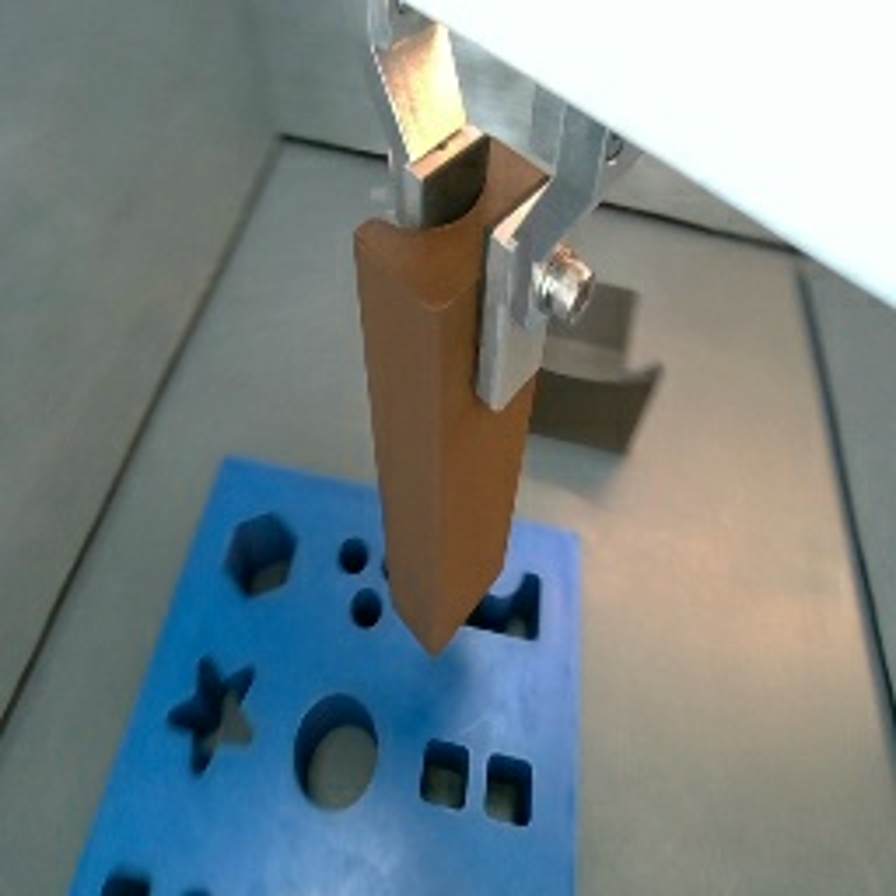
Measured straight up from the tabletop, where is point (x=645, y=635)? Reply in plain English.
Its height is 0.0 cm.
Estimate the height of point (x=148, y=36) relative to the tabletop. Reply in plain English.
It's 14.6 cm up.
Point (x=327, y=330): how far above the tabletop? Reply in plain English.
It's 0.0 cm up.
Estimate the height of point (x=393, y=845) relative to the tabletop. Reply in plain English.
Its height is 5.0 cm.
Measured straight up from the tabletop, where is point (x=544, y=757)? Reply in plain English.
It's 4.9 cm up.
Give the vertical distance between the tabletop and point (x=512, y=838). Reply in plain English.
Its height is 5.0 cm.
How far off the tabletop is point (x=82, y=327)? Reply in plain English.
It's 8.0 cm up.
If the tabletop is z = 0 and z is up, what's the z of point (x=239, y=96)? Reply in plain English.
Its height is 6.3 cm.
